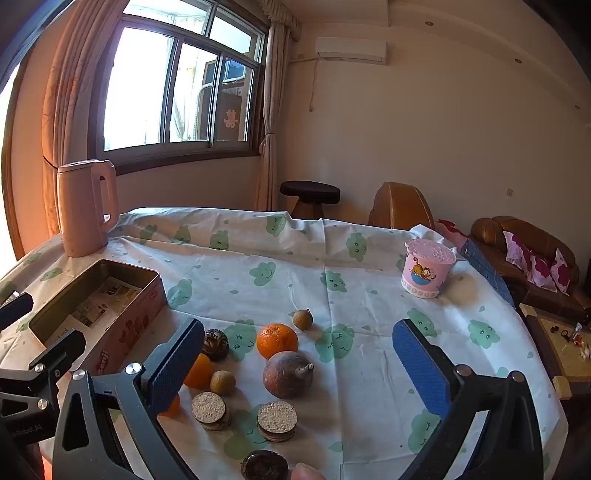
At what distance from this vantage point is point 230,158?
6.136ft

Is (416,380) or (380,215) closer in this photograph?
(416,380)

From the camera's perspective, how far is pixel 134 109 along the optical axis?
0.916 metres

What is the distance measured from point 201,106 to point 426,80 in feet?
7.483

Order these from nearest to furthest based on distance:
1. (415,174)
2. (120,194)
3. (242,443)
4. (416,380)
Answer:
(416,380) → (242,443) → (120,194) → (415,174)

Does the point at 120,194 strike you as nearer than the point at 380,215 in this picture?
Yes

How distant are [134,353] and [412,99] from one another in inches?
108.55

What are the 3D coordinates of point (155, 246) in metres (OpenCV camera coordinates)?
(-0.307, -0.016, 0.420)

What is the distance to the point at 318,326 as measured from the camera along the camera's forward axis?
0.290 metres

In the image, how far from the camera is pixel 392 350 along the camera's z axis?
258mm

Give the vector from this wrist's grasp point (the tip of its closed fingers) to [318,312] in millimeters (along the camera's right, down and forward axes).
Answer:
(28, 46, 185)

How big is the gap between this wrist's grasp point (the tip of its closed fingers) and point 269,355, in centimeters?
12.2

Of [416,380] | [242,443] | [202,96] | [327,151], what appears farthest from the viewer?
[327,151]

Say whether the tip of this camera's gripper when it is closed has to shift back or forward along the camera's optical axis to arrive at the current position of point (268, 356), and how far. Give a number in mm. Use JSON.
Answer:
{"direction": "forward", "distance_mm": 96}

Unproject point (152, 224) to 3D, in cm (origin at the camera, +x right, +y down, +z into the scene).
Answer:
(-34.5, -7.2, 45.6)

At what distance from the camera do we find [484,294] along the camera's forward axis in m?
0.305

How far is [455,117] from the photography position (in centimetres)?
166.1

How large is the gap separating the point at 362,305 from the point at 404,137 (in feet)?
7.723

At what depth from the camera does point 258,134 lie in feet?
7.081

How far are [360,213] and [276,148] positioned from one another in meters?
1.194

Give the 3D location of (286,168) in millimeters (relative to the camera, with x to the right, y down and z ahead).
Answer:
(-134, -1019, 2556)

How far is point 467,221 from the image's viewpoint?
2048 millimetres

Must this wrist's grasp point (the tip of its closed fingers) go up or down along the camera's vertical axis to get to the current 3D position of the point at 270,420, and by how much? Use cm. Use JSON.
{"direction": "down", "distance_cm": 9.8}

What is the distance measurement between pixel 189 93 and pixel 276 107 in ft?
3.288

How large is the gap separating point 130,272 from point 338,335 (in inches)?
12.89

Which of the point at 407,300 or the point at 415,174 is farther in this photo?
the point at 415,174

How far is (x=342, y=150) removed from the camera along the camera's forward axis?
2283mm
